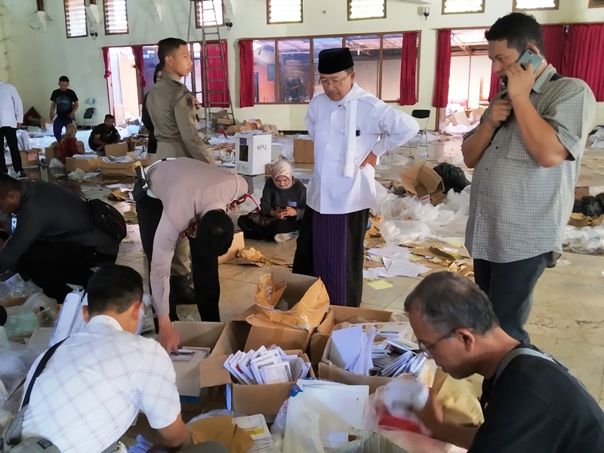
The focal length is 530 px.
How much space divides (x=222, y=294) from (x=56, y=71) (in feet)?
51.9

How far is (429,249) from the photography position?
14.5 ft

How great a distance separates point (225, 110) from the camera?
14.5 metres

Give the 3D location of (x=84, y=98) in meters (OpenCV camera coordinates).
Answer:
(-6.80, -4.01, 16.31)

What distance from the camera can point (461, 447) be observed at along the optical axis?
163cm

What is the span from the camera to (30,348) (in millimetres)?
2501

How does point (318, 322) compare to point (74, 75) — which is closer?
point (318, 322)

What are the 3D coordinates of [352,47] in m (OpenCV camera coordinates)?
(1.29, -4.58, 13.68)

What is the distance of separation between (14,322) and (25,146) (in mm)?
8473

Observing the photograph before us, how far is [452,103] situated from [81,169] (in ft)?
45.5

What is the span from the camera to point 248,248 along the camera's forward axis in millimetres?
4284

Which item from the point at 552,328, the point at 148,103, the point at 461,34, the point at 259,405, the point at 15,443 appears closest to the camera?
the point at 15,443

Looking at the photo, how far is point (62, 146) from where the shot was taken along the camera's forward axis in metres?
8.82

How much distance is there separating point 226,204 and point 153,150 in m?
1.85

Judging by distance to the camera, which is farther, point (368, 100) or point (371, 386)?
point (368, 100)

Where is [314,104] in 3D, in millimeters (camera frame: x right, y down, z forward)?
(64, -645, 2820)

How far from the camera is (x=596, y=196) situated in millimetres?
5263

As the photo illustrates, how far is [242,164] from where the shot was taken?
26.9ft

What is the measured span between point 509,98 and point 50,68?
1774 centimetres

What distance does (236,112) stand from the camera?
587 inches

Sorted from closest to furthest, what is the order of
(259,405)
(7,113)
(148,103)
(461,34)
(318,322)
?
1. (259,405)
2. (318,322)
3. (148,103)
4. (7,113)
5. (461,34)

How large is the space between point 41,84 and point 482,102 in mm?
14506

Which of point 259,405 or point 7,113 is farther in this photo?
point 7,113
